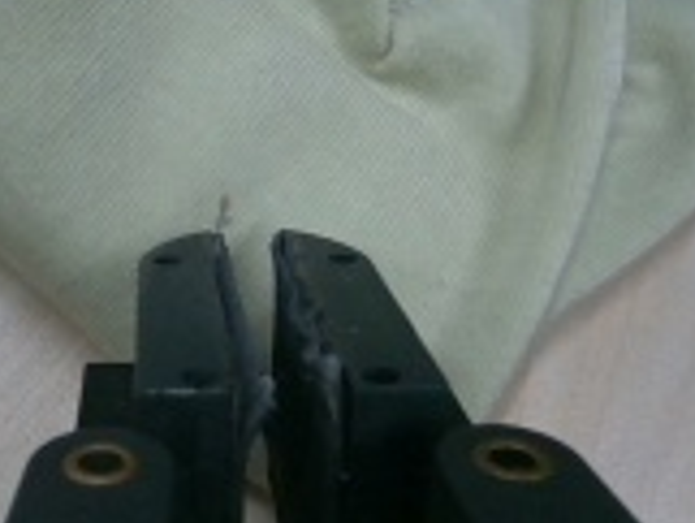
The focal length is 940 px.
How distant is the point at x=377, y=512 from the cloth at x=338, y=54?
~6.0 cm.
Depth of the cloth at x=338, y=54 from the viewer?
~11.3 cm.
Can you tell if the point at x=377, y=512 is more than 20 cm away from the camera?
No.
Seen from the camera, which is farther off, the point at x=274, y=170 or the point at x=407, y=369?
The point at x=274, y=170.
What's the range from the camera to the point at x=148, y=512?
~6.0 cm.
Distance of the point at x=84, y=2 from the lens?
~9.7 cm.
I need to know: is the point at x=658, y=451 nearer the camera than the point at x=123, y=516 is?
No.
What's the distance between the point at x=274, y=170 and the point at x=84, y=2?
~2.8 cm.
